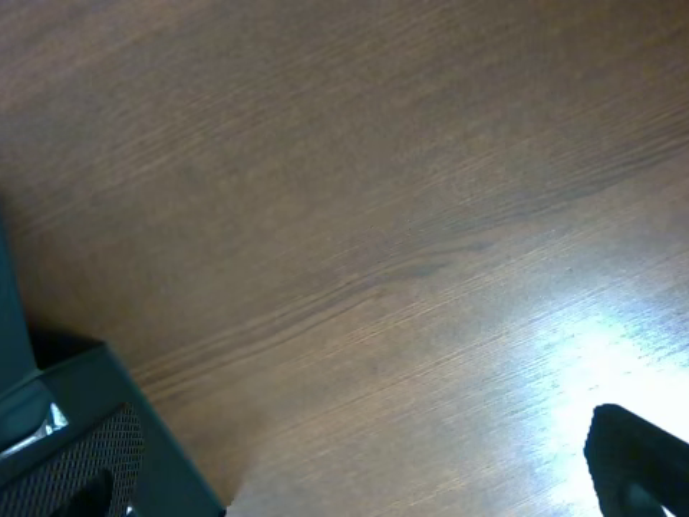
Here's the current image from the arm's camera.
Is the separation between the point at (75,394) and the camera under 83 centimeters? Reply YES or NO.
YES.

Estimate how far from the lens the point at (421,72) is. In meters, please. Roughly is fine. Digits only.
0.37

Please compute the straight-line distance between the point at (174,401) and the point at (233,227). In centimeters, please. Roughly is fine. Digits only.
16

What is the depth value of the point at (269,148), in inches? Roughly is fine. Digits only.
15

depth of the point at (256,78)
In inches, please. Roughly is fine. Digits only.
15

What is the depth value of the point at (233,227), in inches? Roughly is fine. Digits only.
15

